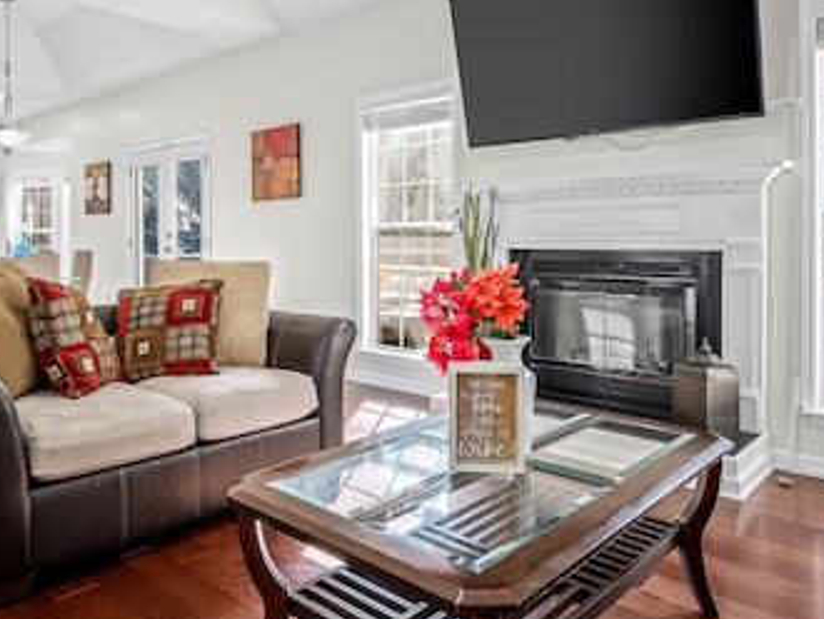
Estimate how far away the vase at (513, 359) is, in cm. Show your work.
Edges: (505, 338), (524, 459)
True size ~ 31.8 cm
Size in pixels = sqrt((524 - 505)**2 + (459 - 338)**2) = 122 px
Focal length ~ 700 px
Depth = focal length * true size / size in pixels = 700 * 31.8 / 122 = 182.5 cm
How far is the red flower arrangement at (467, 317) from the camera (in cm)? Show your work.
Edges: (424, 328), (527, 298)
True size ~ 27.7 cm
Size in pixels = sqrt((527 - 424)**2 + (328 - 298)**2) = 107 px
Depth = focal length * true size / size in pixels = 700 * 27.7 / 107 = 181.2 cm
